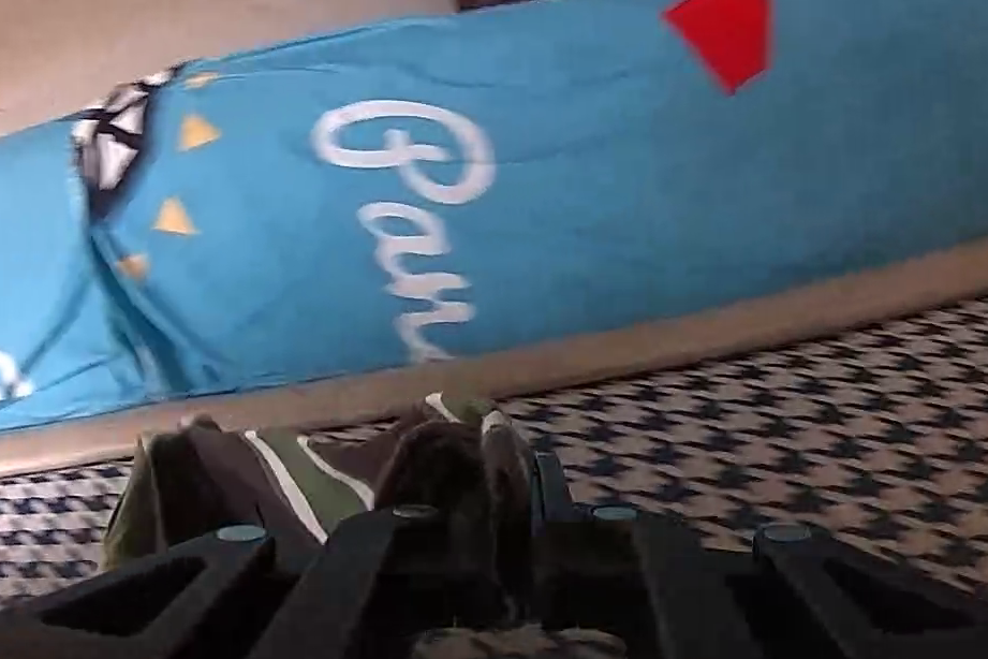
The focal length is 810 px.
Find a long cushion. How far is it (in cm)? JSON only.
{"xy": [602, 184], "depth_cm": 38.7}
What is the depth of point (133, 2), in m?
1.031
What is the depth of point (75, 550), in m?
0.326
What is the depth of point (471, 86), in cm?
38.1
